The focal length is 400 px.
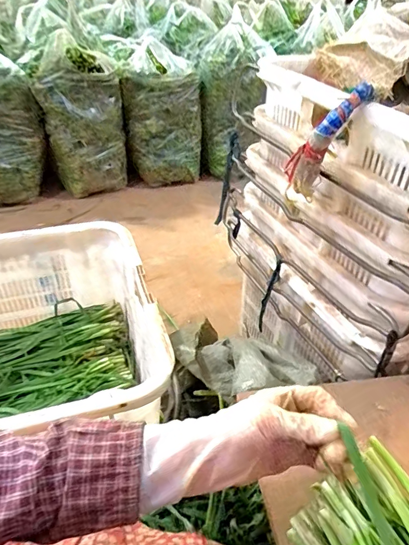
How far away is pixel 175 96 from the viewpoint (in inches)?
63.06

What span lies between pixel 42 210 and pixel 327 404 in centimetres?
149.9

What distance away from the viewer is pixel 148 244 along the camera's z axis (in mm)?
1407

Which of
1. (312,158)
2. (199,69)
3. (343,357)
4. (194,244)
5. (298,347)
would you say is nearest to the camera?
(312,158)

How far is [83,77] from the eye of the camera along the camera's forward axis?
141.8cm

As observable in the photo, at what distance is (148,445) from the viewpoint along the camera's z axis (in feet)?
1.038

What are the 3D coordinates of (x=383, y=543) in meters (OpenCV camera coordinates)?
(0.132, 0.200, 0.283)

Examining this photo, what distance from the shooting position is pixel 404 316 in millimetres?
566

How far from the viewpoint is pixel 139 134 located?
5.269 ft

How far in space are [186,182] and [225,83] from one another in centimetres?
41.0

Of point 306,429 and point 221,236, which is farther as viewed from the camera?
point 221,236

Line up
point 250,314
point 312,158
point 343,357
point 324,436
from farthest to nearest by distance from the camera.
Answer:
point 250,314 → point 343,357 → point 312,158 → point 324,436

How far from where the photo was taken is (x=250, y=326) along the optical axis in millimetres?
975

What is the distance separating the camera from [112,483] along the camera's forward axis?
303 millimetres

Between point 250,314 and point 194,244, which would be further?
point 194,244

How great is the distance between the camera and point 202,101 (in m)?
1.663

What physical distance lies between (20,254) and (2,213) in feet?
2.792

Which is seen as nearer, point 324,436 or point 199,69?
point 324,436

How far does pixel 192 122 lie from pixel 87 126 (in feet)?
1.434

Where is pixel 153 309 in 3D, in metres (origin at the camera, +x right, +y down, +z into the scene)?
(-0.083, 0.062, 0.653)

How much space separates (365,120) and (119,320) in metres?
0.642

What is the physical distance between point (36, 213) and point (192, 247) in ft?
2.150

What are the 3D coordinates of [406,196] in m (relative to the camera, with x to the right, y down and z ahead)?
(0.252, -0.094, 0.508)
